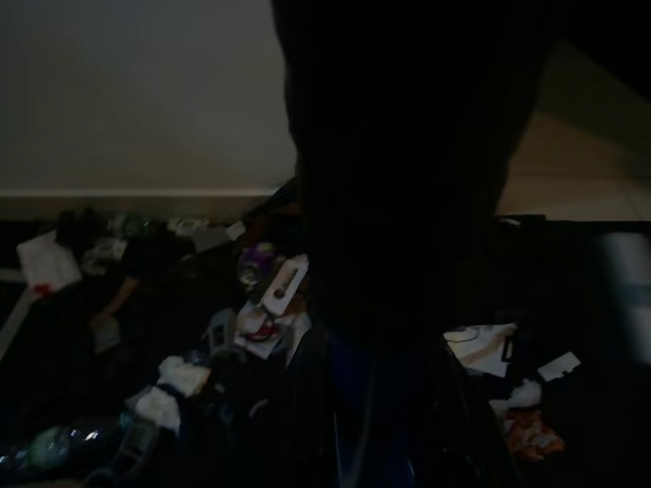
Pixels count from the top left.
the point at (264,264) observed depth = 33.1 in.
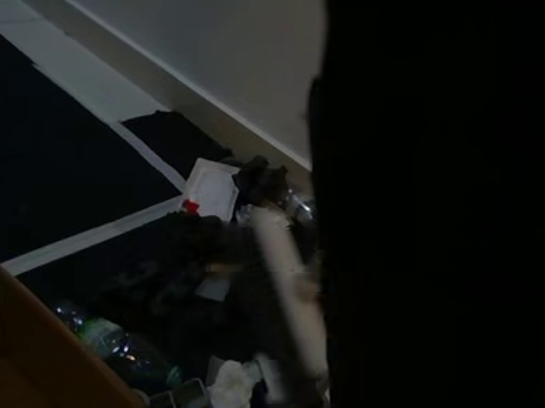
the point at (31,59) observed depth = 40.5 in.
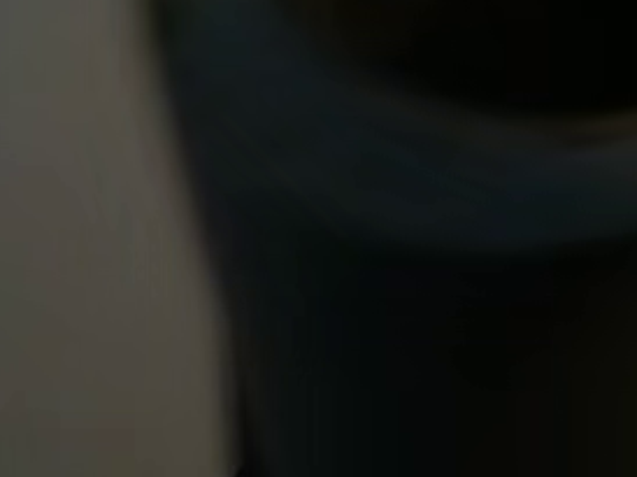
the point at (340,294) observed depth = 3.7 in.
